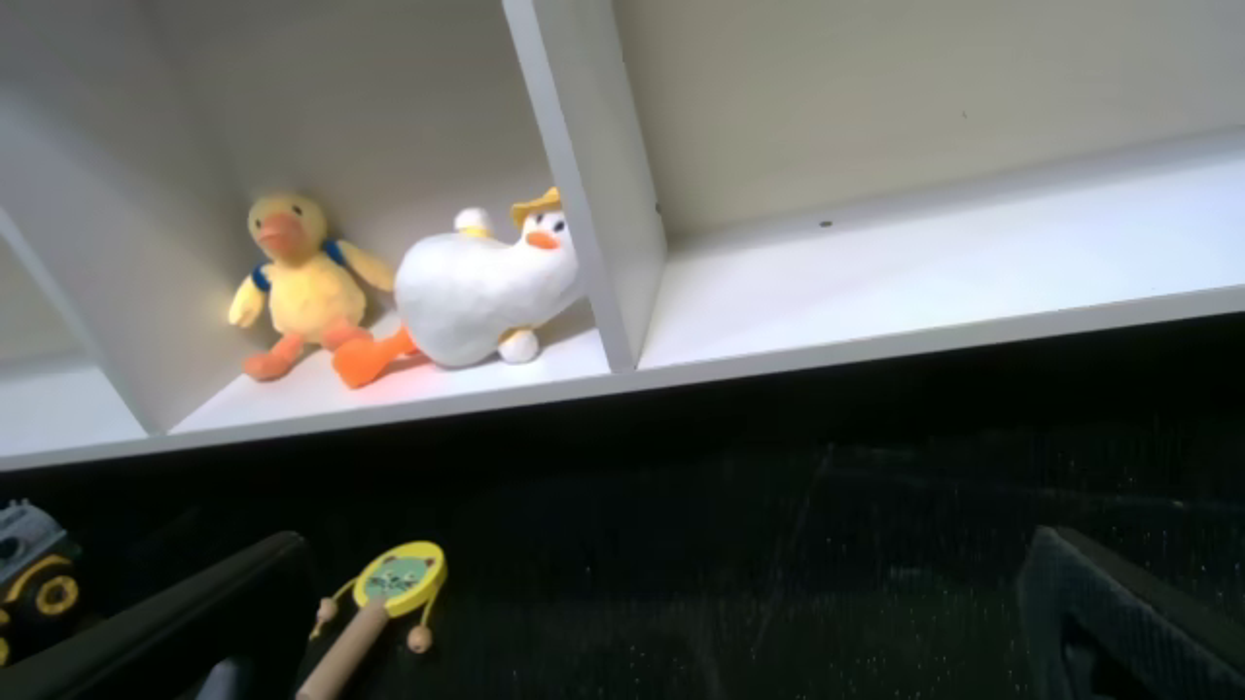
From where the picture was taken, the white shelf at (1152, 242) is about 307 millimetres away.
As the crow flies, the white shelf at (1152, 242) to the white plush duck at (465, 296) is 345 millimetres.
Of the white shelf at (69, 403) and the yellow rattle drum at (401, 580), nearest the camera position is the yellow rattle drum.
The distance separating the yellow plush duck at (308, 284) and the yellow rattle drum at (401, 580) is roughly 228 millimetres.
